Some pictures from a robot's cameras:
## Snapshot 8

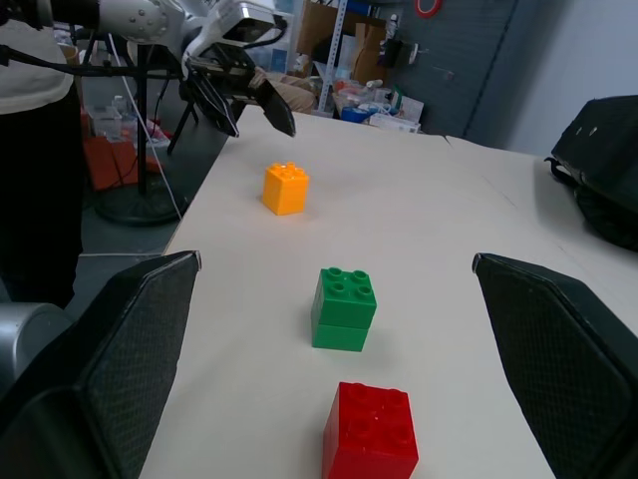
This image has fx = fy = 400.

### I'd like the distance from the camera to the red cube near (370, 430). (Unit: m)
about 0.16 m

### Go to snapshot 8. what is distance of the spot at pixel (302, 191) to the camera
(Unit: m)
about 0.38 m

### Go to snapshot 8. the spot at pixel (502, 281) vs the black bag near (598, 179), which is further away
the black bag near (598, 179)

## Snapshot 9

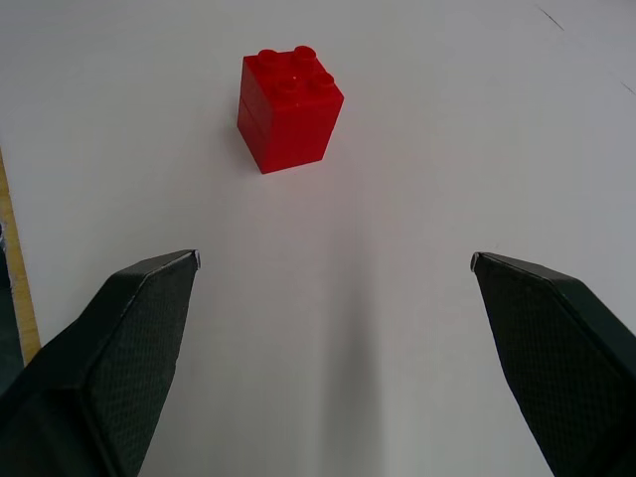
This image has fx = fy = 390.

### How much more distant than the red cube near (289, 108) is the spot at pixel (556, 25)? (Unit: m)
about 0.20 m

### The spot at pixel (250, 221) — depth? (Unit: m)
about 0.16 m

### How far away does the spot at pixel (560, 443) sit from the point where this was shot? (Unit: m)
about 0.07 m

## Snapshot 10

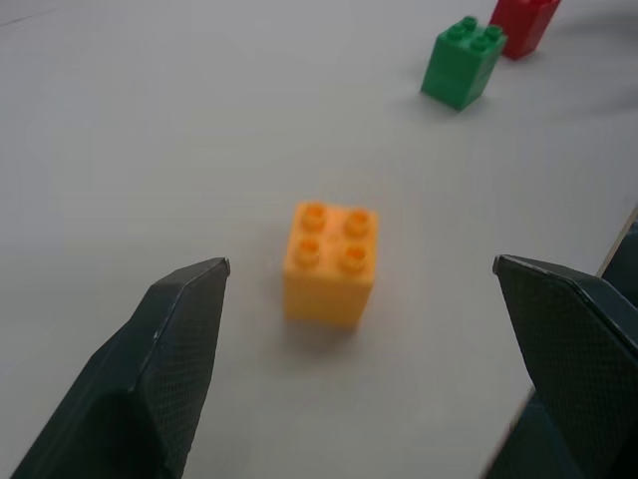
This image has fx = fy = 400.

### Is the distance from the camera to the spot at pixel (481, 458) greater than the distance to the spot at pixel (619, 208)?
no

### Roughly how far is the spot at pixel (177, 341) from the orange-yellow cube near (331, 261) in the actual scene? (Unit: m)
about 0.07 m

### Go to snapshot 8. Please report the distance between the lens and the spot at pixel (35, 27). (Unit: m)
about 0.33 m

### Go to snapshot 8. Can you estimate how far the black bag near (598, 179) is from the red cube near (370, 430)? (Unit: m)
about 0.44 m

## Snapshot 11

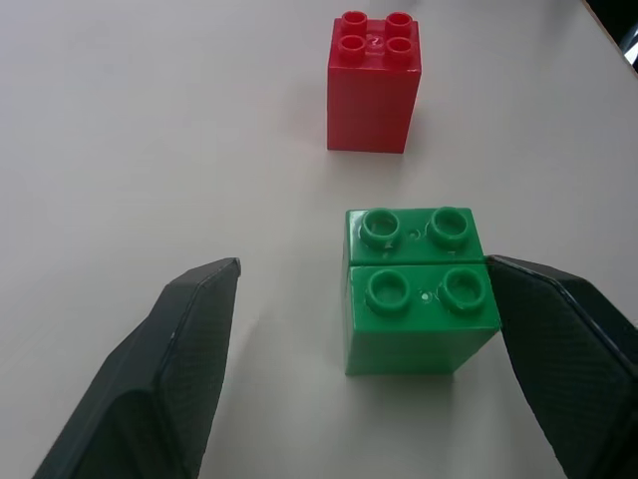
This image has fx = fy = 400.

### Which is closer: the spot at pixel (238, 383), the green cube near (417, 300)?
the green cube near (417, 300)

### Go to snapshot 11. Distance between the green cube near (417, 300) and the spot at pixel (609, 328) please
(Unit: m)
about 0.03 m

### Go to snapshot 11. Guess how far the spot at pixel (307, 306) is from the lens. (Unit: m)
about 0.12 m

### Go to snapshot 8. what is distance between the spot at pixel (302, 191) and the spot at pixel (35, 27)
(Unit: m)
about 0.27 m

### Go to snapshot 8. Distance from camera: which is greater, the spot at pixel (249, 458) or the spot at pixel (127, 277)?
the spot at pixel (249, 458)

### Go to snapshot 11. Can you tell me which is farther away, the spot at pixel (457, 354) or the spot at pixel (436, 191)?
the spot at pixel (436, 191)

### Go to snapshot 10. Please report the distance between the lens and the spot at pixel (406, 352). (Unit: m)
about 0.14 m

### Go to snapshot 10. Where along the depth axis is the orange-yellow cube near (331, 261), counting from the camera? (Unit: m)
about 0.13 m

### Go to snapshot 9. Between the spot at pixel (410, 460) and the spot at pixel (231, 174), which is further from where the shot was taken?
the spot at pixel (231, 174)

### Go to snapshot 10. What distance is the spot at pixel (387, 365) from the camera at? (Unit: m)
about 0.14 m

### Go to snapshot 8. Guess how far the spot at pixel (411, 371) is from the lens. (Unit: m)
about 0.24 m

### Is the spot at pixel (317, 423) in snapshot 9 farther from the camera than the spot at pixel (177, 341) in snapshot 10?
yes

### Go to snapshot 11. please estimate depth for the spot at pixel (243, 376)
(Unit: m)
about 0.11 m

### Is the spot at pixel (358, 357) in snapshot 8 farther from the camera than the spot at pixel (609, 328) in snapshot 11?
yes

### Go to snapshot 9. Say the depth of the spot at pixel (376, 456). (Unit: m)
about 0.13 m

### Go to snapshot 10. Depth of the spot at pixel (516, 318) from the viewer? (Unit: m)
about 0.09 m

